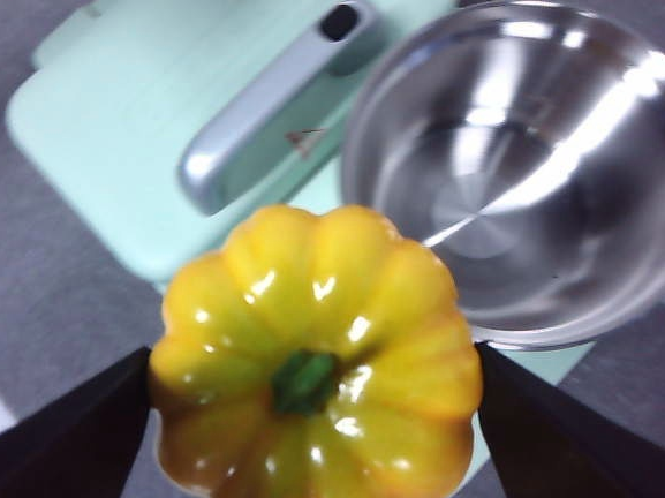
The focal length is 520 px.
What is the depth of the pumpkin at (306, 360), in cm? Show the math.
True size ≈ 6.6 cm
Opposite edges: (150, 360), (478, 360)
Apparent size = 478 - 150 = 328 px
Depth = focal length × true size / apparent size = 520 × 6.6 / 328 = 10.5 cm
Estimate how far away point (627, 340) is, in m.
0.338
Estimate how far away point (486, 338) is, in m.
0.214
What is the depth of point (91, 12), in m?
0.333
